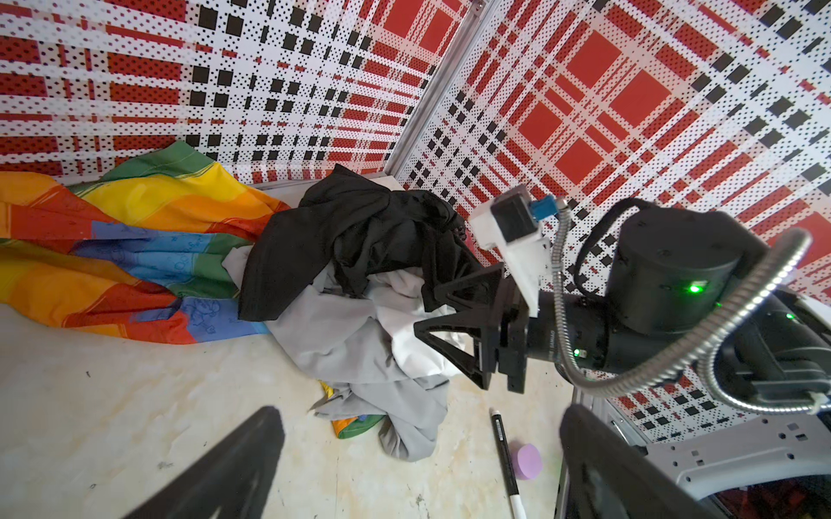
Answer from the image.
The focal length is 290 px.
Where does the cloth at column 114, row 249 sit, left or right, with respect to the gripper?
Left, that's it.
How far do I need to slide sideways to line up with the black garment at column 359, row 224 in inches?
Roughly 3.2 inches left.
how far in front of the tool tip is the cloth at column 114, row 249, along the approach
(Unit: inches)
9.6 inches.
What is the distance between the camera and the black garment in inches?
Around 16.2 inches.
